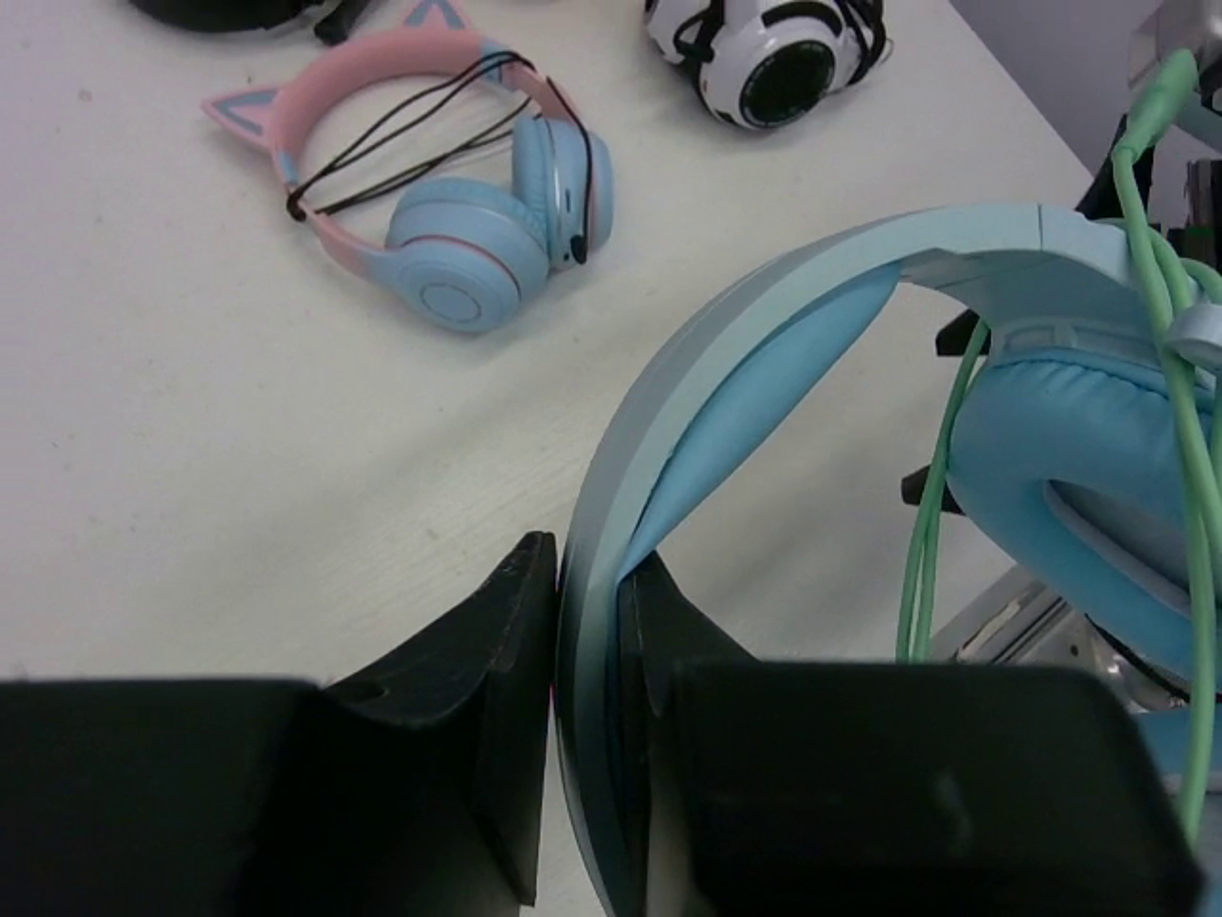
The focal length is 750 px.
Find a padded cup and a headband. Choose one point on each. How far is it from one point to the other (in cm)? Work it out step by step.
Padded cup: pixel (464, 237), depth ≈ 36.8 cm
Headband: pixel (434, 42), depth ≈ 45.8 cm
Difference in the image plane ≈ 15.4 cm
Depth difference = 45.8 - 36.8 = 9.0 cm
Distance = √(difference in the image plane² + depth difference²) = √(15.4² + 9.0²) = 17.8 cm
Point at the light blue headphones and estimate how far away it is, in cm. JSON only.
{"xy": [1062, 447], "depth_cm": 15.9}
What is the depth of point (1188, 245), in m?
0.220
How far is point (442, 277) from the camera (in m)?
0.375
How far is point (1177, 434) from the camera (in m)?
0.138
